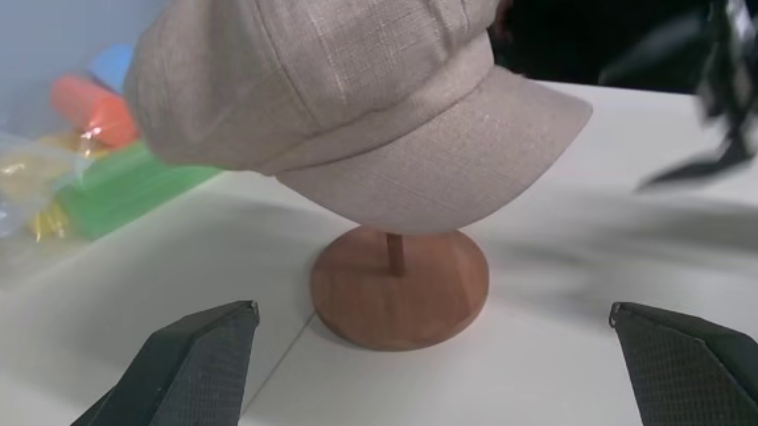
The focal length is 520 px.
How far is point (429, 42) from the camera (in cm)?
20.6
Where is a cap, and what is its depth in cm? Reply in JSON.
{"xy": [347, 77], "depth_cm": 19.8}
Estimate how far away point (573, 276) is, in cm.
37.8
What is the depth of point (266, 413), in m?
0.307
